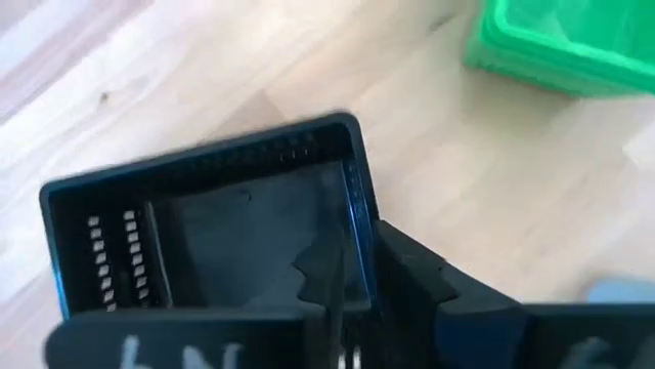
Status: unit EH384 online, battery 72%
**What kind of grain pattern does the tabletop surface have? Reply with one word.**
Wood

**How much farther away does the top black basket at column 204, row 226 sit than the spot at pixel column 384, row 277 in m? Return JSON.**
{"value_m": 0.123}

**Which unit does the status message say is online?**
The unit reported online is EH384.

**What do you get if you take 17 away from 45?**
It's 28

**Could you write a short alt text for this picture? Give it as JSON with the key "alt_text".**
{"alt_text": "A dark open bin and part of a green container on a light wooden surface, with a black gripper in the foreground"}

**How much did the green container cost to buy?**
I can't tell the green container's price from a photo.

**Depth to the spot at pixel column 613, row 86, please. Report lengths in m. Return JSON.**
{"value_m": 0.166}

**What's the distance from my viewpoint to the spot at pixel column 132, row 40 in m? Return JSON.**
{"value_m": 0.221}

**From where this photo was taken, how far away is the spot at pixel column 25, row 253 in m? Return JSON.**
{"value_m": 0.218}

